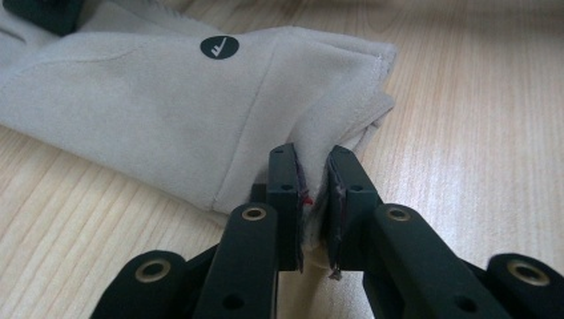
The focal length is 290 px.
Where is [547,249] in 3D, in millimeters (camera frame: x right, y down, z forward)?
(98, 33, 106)

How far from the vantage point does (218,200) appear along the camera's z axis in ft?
0.333

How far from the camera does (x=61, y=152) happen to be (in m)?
0.122

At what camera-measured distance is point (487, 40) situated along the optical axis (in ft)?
0.525

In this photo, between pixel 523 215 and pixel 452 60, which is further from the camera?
pixel 452 60

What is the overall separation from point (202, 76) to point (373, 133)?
7.8 cm

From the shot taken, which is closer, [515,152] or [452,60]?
[515,152]

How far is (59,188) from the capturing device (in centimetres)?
12.3

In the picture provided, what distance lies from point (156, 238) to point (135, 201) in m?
0.020

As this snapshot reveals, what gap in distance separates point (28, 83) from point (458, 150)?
0.188 metres

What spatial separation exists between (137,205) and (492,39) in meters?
0.202

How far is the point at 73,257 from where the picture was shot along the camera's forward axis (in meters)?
0.109

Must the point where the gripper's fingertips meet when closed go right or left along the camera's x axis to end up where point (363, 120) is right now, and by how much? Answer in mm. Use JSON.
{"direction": "right", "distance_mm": 23}

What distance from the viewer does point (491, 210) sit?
114 mm

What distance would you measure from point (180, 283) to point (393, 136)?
108 mm

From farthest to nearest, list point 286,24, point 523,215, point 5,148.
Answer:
point 286,24
point 5,148
point 523,215

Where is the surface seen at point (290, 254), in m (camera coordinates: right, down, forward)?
(0.002, 0.026, 0.078)

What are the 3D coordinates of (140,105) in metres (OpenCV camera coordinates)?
(-0.060, -0.023, 0.123)

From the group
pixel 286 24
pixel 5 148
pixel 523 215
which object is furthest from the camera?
pixel 286 24

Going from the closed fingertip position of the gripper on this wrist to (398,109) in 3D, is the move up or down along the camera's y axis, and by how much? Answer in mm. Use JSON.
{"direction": "up", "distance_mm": 31}

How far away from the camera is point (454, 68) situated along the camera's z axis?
0.494ft

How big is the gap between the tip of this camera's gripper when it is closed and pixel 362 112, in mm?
34

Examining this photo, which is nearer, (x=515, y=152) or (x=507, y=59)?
(x=515, y=152)

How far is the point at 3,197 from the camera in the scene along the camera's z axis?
12.2cm

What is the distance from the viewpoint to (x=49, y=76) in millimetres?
124

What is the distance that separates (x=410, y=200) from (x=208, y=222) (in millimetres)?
80

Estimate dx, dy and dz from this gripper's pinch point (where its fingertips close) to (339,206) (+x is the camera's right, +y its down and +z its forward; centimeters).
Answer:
(0.6, 0.5, -3.5)
